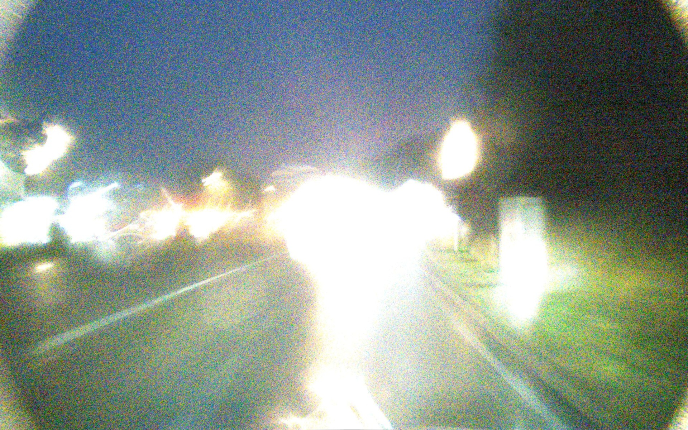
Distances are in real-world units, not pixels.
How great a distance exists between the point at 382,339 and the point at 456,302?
12.4 ft

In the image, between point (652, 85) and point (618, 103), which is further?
point (618, 103)

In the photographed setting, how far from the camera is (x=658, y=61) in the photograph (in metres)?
11.3

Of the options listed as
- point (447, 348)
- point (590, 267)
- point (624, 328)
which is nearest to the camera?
point (447, 348)

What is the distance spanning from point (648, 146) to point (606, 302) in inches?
230

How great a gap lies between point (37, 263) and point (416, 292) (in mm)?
9979

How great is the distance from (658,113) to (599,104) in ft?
4.29

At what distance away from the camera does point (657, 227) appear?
33.0ft

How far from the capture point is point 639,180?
12.1 metres

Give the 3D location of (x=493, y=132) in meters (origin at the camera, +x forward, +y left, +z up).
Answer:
(20.78, -5.16, 2.70)

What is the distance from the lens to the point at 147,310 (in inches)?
338

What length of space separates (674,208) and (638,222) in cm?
93

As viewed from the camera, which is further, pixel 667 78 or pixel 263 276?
pixel 263 276

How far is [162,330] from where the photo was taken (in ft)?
23.5

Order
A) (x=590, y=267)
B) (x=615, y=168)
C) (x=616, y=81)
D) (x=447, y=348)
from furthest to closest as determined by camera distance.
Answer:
1. (x=616, y=81)
2. (x=615, y=168)
3. (x=590, y=267)
4. (x=447, y=348)

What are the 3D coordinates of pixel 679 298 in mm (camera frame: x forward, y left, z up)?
(7863, -4488, -1127)

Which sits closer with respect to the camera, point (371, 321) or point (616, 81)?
point (371, 321)

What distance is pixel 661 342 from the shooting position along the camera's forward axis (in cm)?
643

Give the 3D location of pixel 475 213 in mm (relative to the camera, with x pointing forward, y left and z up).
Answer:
(21023, -4576, -64)

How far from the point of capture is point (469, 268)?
46.6 feet

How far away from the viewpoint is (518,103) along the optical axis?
1879cm

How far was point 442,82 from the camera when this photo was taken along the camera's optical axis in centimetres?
2080

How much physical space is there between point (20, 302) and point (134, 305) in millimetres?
1929
